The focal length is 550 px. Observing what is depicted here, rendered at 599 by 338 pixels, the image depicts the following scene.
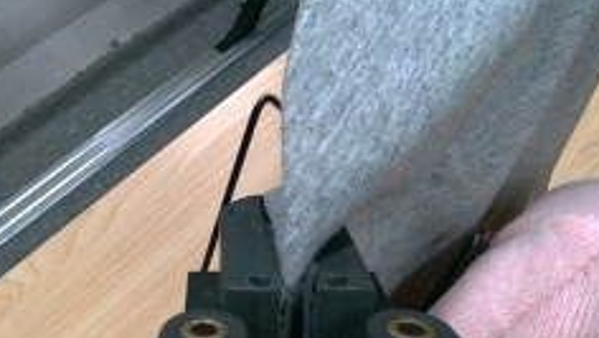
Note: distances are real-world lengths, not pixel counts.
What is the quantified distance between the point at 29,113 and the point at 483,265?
1.324 m

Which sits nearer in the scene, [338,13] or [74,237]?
[338,13]

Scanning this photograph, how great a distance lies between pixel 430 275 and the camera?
7.59 inches

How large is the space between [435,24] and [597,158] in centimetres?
37.2

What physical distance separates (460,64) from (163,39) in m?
1.428

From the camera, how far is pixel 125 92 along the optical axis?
1313 mm

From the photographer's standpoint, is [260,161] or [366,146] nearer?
[366,146]

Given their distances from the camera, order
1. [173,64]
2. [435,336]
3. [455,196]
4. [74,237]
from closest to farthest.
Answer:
[435,336] < [455,196] < [74,237] < [173,64]

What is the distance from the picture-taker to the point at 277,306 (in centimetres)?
8.1

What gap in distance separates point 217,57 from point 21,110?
50.2 cm

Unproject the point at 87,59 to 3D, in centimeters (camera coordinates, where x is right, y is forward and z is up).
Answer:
(-55.3, 139.2, 28.7)

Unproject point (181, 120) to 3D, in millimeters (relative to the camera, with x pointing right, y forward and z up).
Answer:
(-273, 1251, 111)

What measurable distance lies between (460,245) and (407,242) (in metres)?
0.027

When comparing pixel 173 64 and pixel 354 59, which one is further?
pixel 173 64

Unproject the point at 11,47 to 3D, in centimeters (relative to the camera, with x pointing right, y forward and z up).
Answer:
(-79.0, 143.5, 33.9)

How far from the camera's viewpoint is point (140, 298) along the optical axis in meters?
0.347

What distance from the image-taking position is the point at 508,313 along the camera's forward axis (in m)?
0.153

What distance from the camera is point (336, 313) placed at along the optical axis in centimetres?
8.3

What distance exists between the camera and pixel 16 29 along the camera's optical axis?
4.864 ft

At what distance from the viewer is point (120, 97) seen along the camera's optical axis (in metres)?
1.301

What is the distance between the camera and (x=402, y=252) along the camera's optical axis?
17.6 centimetres

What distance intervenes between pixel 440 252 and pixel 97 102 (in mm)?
1243

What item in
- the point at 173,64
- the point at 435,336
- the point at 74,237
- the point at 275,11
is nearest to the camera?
the point at 435,336
